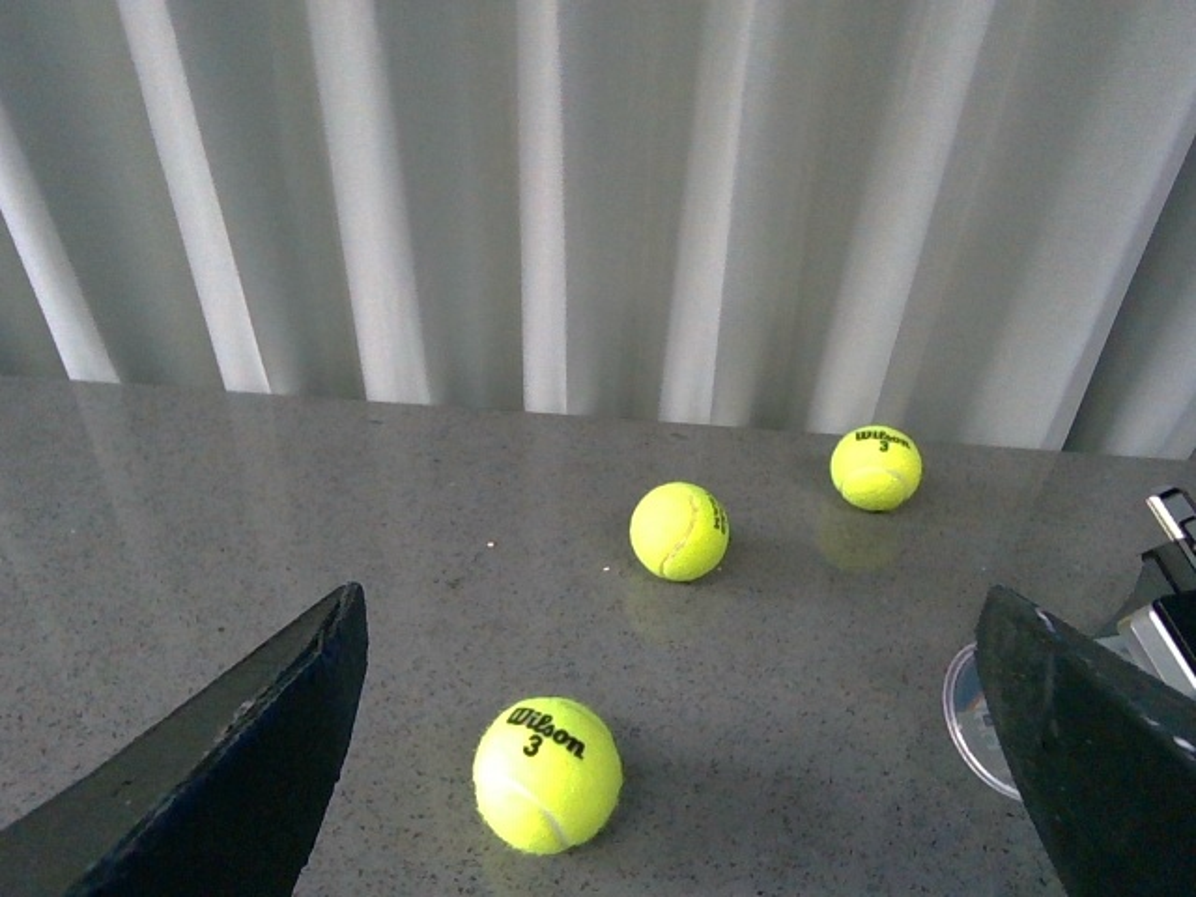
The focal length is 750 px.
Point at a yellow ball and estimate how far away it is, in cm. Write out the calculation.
Location: (546, 761)
Endpoints: (521, 701), (569, 844)
Size in the image = √((569 - 521)² + (844 - 701)²) = 151 px
True size ≈ 6.4 cm
Distance from the camera = focal length × true size / size in the image = 750 × 6.4 / 151 = 31.8 cm
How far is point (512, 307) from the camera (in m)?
0.681
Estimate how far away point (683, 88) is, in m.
0.571
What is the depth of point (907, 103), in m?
0.566
